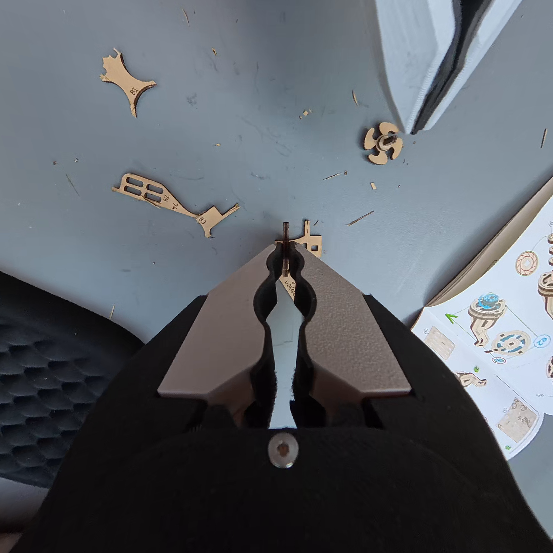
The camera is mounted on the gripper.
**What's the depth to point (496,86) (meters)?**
Depth: 0.137 meters.

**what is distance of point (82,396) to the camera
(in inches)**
I'd say 6.6 inches.

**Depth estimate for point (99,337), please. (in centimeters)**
Depth: 16.2 centimeters.

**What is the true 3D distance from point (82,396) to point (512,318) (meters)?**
Looks like 0.272 meters.

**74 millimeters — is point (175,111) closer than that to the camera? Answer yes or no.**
No.

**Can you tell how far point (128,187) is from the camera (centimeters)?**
I'd say 15.1 centimeters.

